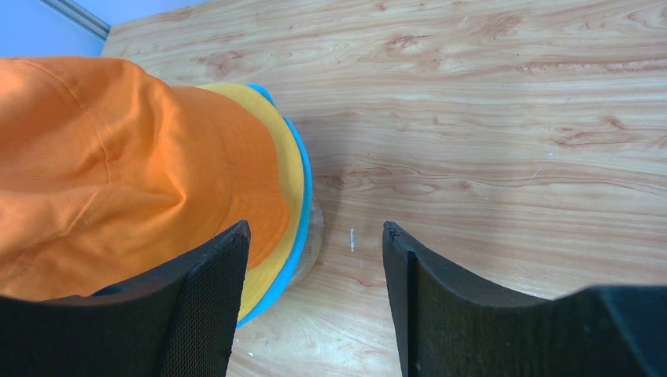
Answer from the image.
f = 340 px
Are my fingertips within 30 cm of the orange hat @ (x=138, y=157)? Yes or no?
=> Yes
